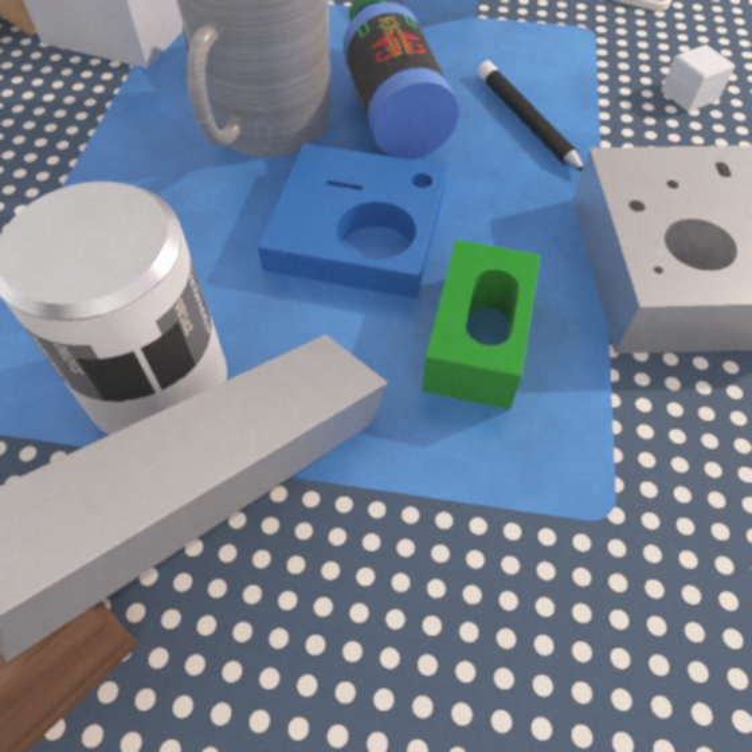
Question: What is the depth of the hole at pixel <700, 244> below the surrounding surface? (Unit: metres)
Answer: 0.027 m

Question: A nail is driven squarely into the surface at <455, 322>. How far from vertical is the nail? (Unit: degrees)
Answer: 0°

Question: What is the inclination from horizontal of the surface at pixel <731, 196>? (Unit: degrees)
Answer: 0°

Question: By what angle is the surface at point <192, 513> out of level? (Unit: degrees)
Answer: 90°

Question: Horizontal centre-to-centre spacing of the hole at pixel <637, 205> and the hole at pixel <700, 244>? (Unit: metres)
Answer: 0.040 m

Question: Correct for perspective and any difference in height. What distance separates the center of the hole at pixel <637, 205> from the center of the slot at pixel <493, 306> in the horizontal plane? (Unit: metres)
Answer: 0.107 m

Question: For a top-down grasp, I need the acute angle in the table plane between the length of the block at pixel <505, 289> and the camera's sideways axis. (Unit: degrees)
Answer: 76°

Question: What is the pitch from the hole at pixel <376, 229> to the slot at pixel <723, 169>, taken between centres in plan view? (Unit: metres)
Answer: 0.205 m

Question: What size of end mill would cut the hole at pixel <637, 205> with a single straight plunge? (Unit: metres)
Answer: 0.009 m

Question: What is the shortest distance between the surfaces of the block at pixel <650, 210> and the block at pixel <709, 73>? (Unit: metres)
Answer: 0.088 m

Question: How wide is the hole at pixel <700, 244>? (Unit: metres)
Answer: 0.038 m

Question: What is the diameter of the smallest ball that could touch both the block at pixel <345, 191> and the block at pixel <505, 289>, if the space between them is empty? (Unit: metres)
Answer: 0.015 m

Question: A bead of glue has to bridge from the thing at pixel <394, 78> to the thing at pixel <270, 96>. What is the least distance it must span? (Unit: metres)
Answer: 0.016 m

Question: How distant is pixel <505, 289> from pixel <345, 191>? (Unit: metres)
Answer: 0.118 m

